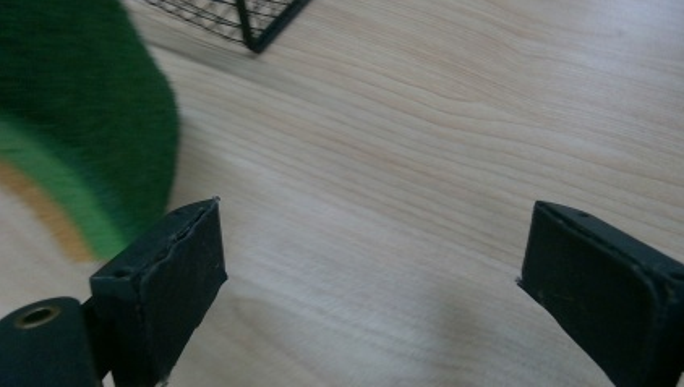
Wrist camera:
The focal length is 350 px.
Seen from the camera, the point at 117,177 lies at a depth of 10.6 cm.
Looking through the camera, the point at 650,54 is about 19.3 cm away.
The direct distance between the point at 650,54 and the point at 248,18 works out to 21.6 cm.
